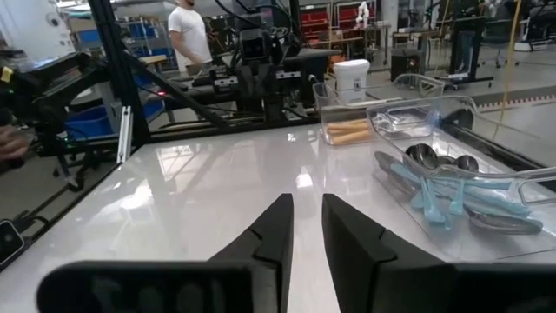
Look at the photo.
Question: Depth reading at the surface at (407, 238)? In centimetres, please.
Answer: Around 31.5 cm.

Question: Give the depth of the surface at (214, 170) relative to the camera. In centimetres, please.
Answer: 53.6 cm, roughly.

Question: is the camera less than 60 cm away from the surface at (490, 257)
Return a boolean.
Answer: true

